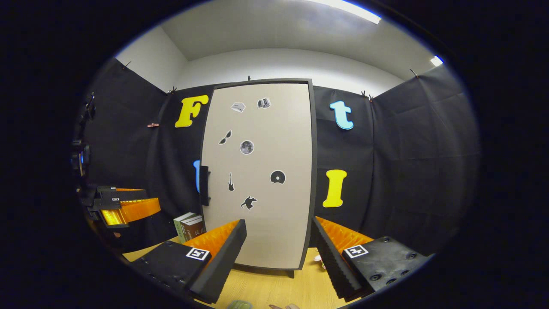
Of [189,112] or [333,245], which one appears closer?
[333,245]

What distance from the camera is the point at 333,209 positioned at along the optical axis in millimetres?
756

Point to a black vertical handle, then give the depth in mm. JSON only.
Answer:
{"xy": [204, 185], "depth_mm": 378}

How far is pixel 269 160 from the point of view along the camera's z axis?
37.2 cm

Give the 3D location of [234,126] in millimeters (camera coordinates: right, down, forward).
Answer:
(-124, -108, 400)

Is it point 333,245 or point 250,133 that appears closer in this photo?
point 333,245

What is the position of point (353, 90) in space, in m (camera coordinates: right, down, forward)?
(0.655, -0.640, 0.892)

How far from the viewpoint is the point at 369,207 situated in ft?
2.41

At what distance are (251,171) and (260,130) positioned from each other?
5.27 inches

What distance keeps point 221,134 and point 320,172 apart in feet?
1.99

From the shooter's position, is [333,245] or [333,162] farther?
[333,162]

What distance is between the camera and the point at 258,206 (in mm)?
363

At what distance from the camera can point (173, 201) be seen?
29.76 inches

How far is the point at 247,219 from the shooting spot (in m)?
0.36

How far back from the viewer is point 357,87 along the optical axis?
896mm

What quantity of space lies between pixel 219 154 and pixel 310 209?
1.047 ft

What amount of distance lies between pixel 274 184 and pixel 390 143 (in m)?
0.88

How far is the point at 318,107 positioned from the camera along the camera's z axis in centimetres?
82.1
